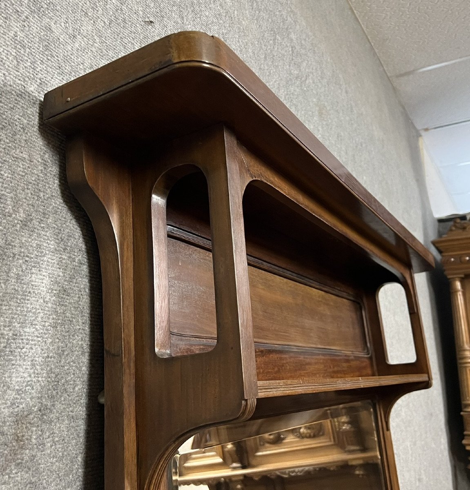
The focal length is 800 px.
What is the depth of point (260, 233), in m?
1.51
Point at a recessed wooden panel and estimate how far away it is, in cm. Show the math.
Position in the image: (268, 306)
Opposite edges: (169, 281), (364, 333)
Apparent span = √((364 − 169)² + (333 − 281)²) = 202 px
Actual span ≈ 38.0 cm
Distance from the camera = focal length × actual span ÷ apparent span = 800 × 38.0 ÷ 202 = 150.5 cm
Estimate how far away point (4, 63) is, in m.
1.07
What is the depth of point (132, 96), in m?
1.04
